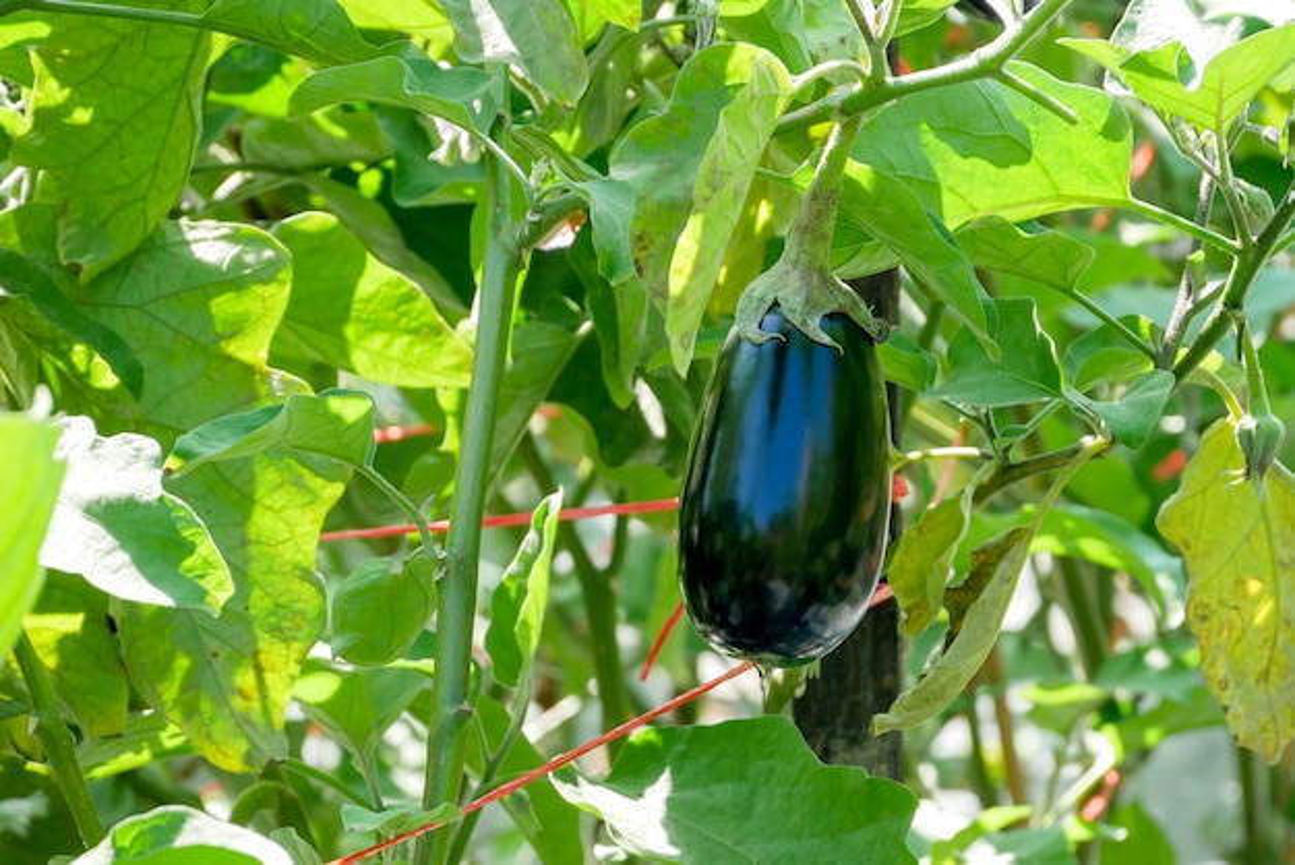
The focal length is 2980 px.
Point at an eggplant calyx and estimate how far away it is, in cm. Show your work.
Position in the image: (803, 305)
Opposite edges: (739, 299), (888, 325)
Size in pixels = √((888 − 739)² + (325 − 299)²) = 151 px
Real size ≈ 6.3 cm
Depth = focal length × real size ÷ size in pixels = 2980 × 6.3 ÷ 151 = 124.3 cm
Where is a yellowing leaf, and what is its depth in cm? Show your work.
Position in the image: (1240, 586)
Opposite edges: (1215, 425), (1269, 760)
Size in pixels = √((1269 − 1215)² + (760 − 425)²) = 339 px
Real size ≈ 16.7 cm
Depth = focal length × real size ÷ size in pixels = 2980 × 16.7 ÷ 339 = 146.8 cm
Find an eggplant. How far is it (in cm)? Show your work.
Position in the image: (787, 493)
Opposite edges: (762, 663), (820, 319)
Size in pixels = √((820 − 762)² + (663 − 319)²) = 349 px
Real size ≈ 14.6 cm
Depth = focal length × real size ÷ size in pixels = 2980 × 14.6 ÷ 349 = 124.7 cm
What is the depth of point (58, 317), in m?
1.451
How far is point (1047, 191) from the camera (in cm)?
139.8
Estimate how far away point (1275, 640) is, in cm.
146.7
